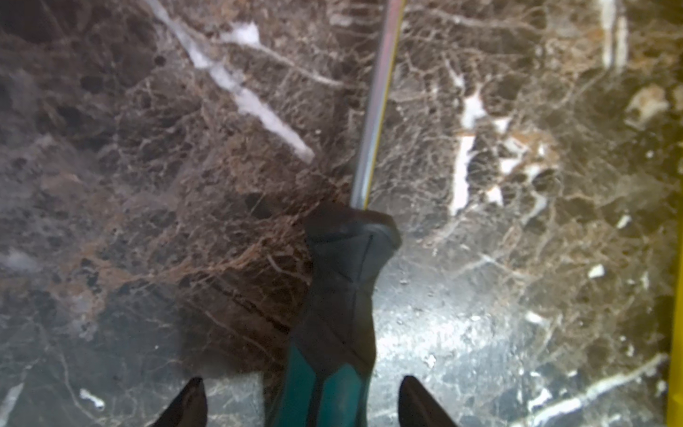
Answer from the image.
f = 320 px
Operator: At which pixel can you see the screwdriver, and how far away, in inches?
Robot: <327, 331>, 3.4 inches
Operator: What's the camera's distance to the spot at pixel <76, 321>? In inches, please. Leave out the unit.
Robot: 3.6
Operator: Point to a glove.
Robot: Not in this picture.
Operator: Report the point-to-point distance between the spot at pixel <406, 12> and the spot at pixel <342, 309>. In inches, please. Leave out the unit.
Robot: 3.4
